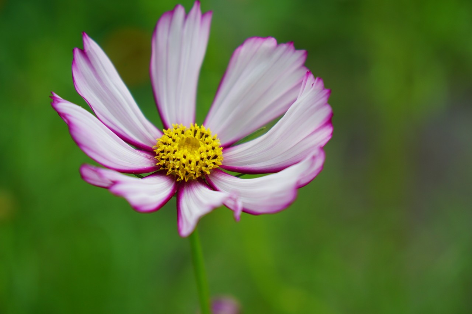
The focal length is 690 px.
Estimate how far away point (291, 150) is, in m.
0.16
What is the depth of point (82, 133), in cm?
14.3
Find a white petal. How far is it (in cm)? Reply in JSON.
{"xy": [268, 185], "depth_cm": 15.0}
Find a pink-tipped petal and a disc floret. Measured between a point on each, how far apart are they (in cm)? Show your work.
Pink-tipped petal: at (111, 96), depth ≈ 16.9 cm
Disc floret: at (188, 151), depth ≈ 17.0 cm
Offset in the image plane ≈ 2.3 cm
Depth offset = 17.0 − 16.9 = 0.1 cm
Straight-line distance = √(offset in the image plane² + depth offset²) = √(2.3² + 0.1²) = 2.3 cm
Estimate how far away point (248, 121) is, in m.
0.18
